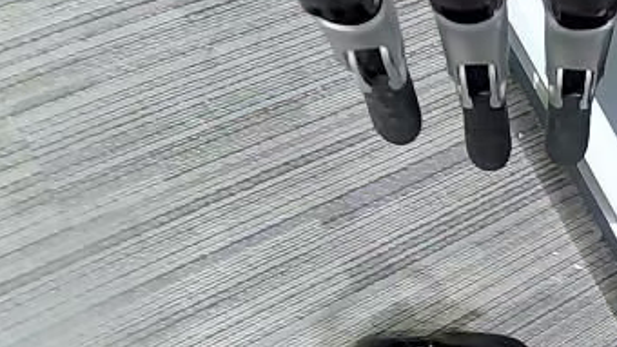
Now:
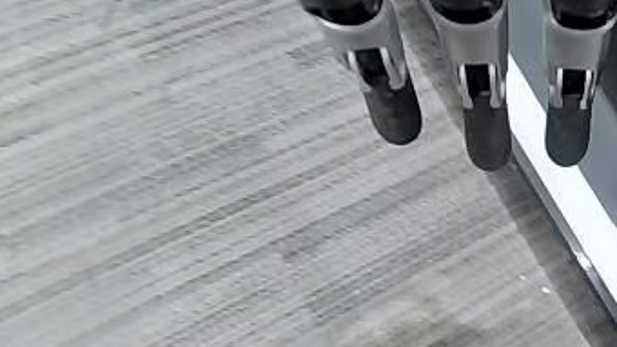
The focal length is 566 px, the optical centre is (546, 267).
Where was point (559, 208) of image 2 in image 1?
[597, 180]
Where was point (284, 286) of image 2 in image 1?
[323, 251]
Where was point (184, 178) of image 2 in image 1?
[227, 141]
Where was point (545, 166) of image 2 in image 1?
hidden
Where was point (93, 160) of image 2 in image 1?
[139, 119]
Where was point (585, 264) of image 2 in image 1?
out of view
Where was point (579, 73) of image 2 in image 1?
on the gripper
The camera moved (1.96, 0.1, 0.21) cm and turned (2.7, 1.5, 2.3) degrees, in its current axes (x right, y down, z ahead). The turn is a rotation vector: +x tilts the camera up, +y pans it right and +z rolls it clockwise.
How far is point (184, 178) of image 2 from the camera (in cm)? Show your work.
In image 1: (227, 141)
Lens distortion: small
Without the rotation = (227, 141) rotated by (-2.7, -1.5, -2.3) degrees = (206, 180)
Shift in x = 206 − 184 = 22 px
Pixels from centre = 206 − 546 = -340 px
Depth = (focal length × move right − pixels from centre × move ahead) / shift = (566 × 1.96 − (-340) × 0.21) / 22 = (1109.36 − (-71.4)) / 22 = 1180.76 / 22 = 53.7 cm
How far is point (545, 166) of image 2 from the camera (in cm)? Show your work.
In image 1: hidden, so can't triangulate
Depth ≈ 49.0 cm
